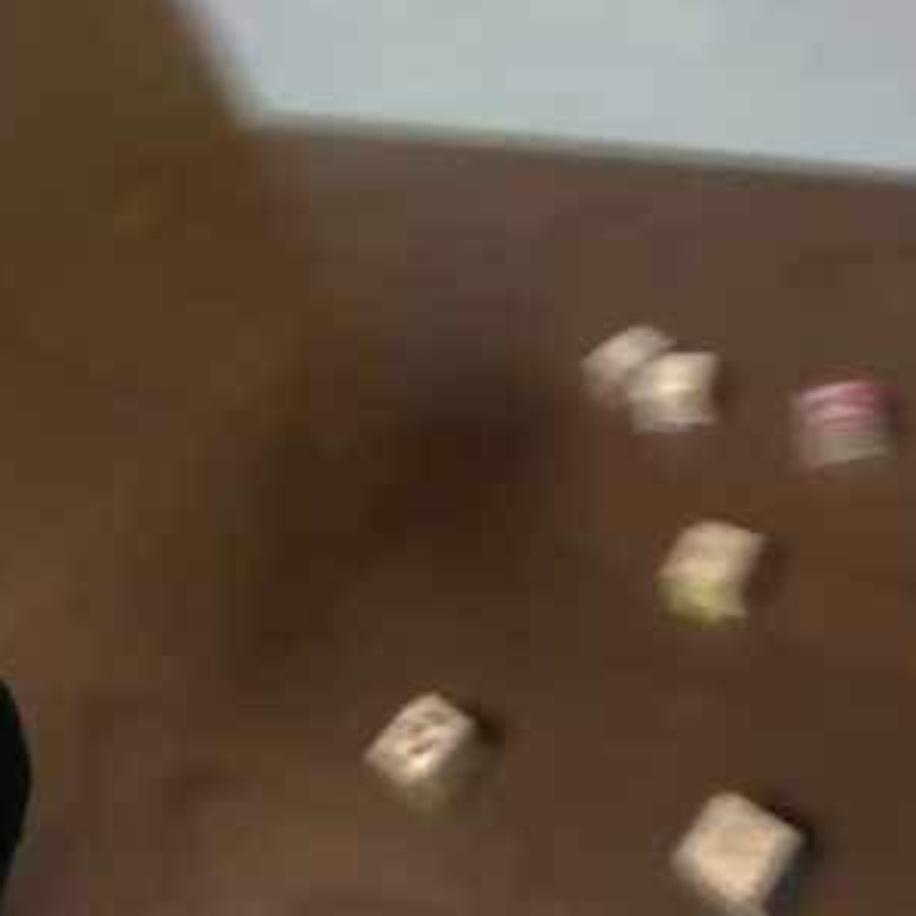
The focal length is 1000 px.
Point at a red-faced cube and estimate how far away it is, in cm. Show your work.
Pixel: (844, 408)
Endpoints: (798, 429), (886, 414)
Size in the image = √((886 - 798)² + (429 - 414)²) = 89 px
Actual size ≈ 4.6 cm
Depth = focal length · actual size / size in the image = 1000 · 4.6 / 89 = 51.7 cm
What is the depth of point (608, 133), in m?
0.796
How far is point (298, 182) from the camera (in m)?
0.976
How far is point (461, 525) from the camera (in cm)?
57.9
